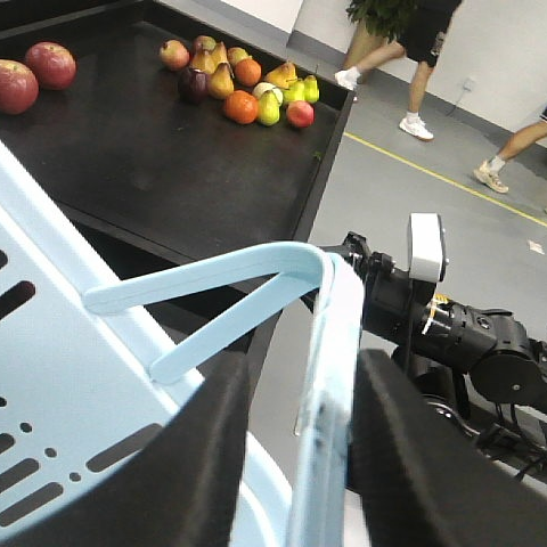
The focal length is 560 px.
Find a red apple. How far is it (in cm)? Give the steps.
Position in the image: (9, 84)
Endpoints: (9, 59), (9, 113)
Size in the image = 113 - 59 = 54 px
Actual size: about 9.6 cm
Distance from the camera = focal length * actual size / size in the image = 560 * 9.6 / 54 = 99.6 cm
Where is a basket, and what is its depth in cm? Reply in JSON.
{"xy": [70, 378], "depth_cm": 24.1}
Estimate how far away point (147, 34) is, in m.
1.760
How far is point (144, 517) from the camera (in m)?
0.062
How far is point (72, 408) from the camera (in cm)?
24.6
